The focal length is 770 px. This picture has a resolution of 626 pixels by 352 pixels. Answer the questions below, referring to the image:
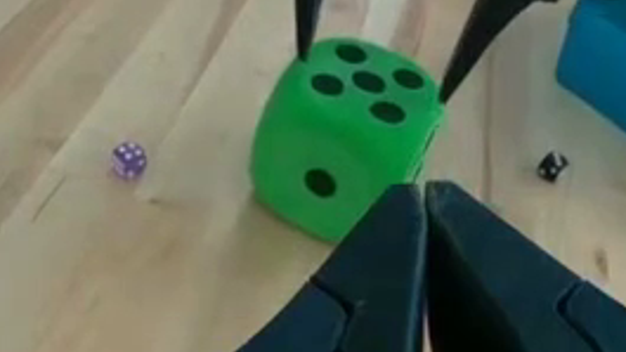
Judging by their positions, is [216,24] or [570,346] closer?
[570,346]

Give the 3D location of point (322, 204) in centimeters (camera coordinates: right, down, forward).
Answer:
(0.5, 1.3, 38.4)

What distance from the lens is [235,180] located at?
42.7 cm

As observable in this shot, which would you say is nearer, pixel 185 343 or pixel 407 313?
pixel 407 313

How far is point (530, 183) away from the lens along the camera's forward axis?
478 millimetres

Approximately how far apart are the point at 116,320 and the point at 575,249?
0.255m

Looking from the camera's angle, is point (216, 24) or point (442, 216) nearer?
point (442, 216)

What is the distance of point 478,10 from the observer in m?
0.349

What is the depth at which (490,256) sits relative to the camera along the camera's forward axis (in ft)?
0.268

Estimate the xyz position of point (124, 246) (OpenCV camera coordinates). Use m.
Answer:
(-0.089, 0.033, 0.379)

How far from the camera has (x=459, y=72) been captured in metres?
0.364

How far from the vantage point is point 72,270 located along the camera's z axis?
0.365 meters

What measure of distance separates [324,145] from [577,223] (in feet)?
0.621

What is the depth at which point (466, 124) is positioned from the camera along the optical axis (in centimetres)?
50.6

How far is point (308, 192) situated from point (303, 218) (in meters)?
0.019

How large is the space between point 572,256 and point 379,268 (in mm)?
389

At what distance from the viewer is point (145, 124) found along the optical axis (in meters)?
0.442

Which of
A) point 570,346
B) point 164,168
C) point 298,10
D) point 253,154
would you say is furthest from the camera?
point 164,168

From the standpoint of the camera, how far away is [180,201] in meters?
0.407

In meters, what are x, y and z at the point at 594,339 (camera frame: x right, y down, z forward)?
(0.024, 0.014, 0.065)

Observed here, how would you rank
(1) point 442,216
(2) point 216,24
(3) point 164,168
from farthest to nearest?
1. (2) point 216,24
2. (3) point 164,168
3. (1) point 442,216
